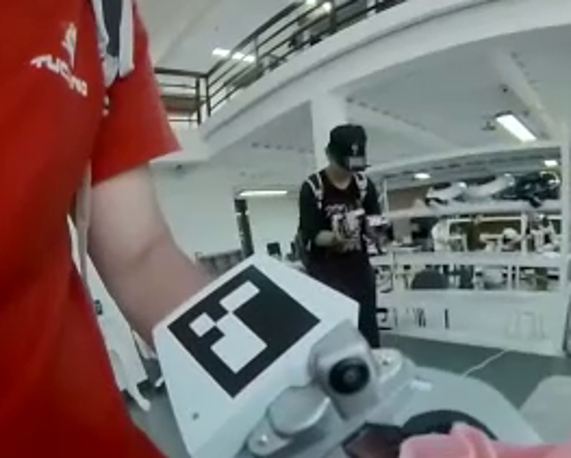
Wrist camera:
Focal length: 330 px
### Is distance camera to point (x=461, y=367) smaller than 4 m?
yes

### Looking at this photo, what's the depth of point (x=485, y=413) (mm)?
Its depth is about 115 mm.

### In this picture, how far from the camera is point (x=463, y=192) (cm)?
Estimated at 259.7 cm.

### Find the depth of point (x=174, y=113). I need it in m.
Around 5.585 m.

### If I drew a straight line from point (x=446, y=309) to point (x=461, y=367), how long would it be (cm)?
Looks like 86.2 cm.

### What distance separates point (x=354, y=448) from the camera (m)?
Estimated at 0.132 m.

